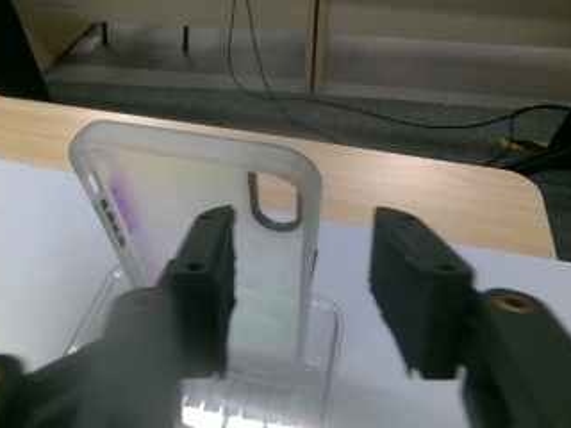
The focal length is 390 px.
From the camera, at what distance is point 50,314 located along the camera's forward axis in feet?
0.741

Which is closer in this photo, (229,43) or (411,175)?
(411,175)

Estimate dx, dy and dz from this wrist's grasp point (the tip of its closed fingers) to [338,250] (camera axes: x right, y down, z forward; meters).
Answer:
(0.030, 0.018, 0.143)

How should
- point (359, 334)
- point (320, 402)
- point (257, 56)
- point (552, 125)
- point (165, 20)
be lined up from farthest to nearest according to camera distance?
1. point (257, 56)
2. point (552, 125)
3. point (165, 20)
4. point (359, 334)
5. point (320, 402)

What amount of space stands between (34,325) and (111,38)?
199.2cm

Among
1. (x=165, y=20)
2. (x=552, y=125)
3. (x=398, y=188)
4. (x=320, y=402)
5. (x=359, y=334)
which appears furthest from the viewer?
(x=552, y=125)

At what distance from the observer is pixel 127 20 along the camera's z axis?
52.22 inches

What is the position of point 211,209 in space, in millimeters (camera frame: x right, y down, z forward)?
(-20, -1, 101)

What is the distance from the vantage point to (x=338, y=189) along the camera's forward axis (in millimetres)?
317

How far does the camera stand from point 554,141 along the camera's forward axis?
1095 millimetres

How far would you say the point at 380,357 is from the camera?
21.3 cm

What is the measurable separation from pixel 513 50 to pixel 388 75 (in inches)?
22.74

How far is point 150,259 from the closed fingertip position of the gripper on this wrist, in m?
0.067

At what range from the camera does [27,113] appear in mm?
381

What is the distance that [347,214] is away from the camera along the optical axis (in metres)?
0.302

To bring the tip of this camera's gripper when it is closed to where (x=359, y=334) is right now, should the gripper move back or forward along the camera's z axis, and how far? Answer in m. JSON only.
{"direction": "forward", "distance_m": 0.108}

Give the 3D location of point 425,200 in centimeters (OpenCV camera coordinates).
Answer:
(11.0, -1.1, 31.1)

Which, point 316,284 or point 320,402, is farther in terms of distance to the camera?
point 316,284

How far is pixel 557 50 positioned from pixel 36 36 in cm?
221.5

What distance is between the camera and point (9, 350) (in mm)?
212

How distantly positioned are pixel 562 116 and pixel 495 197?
1456 millimetres

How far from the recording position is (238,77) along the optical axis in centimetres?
162.8

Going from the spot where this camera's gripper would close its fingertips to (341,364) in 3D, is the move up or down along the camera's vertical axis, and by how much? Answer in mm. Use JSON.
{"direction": "down", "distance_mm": 75}

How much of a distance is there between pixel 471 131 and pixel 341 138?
1.528 feet

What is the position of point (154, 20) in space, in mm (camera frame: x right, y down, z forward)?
(-453, -668, 1312)

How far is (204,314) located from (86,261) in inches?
8.16

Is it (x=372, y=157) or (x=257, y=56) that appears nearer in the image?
(x=372, y=157)
